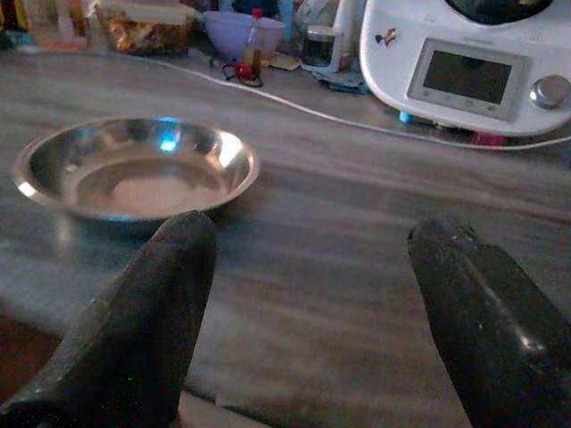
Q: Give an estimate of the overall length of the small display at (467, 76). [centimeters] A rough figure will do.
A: 9cm
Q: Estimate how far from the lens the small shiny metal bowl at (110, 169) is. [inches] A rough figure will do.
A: 10in
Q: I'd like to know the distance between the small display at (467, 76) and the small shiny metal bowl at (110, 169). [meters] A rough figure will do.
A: 0.40m
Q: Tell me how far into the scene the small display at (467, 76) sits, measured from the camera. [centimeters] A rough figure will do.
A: 43cm
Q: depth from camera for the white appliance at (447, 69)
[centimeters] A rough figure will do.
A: 43cm
